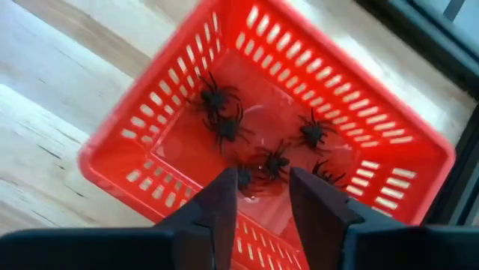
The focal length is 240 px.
**Estimate the camera's range to the red basket @ (150,151). Measure in centimetres. Round it. Say it as you would aloud.**
Fifteen centimetres

**The red basket @ (150,151), left or right of the fingertips, and how much (centimetres)? Round it. Say it as you would aloud.**
Left by seven centimetres

